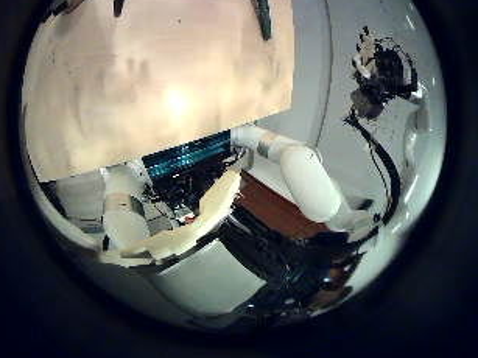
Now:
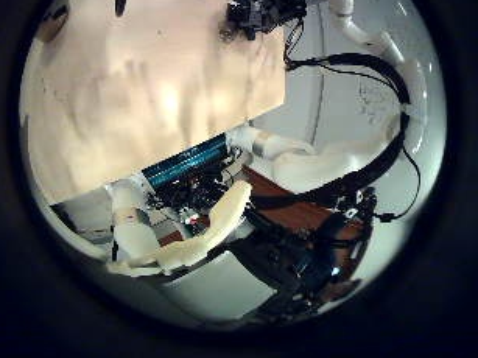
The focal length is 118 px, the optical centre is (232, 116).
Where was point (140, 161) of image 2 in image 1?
[141, 148]
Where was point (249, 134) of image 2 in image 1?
[255, 134]
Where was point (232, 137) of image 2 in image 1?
[237, 135]
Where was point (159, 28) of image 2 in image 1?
[175, 18]
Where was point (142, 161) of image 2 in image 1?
[143, 148]
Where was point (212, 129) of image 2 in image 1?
[218, 125]
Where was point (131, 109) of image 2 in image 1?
[138, 93]
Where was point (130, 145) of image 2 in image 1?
[132, 130]
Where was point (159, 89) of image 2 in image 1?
[169, 77]
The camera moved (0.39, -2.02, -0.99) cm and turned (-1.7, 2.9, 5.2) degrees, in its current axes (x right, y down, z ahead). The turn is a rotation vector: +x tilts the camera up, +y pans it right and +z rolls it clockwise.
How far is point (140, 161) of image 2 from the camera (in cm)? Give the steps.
Match in image 1: (141, 148)
Lens distortion: too large to triangulate
Estimated depth ≈ 23.3 cm
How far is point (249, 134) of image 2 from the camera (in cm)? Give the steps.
Match in image 1: (255, 134)
Lens distortion: small
With the camera's turn undone = (255, 134) rotated by (1.7, -2.9, -5.2) degrees = (250, 128)
Parallax in y = 128 - 134 = -6 px, too small to triangulate
Estimated depth ≈ 42.8 cm
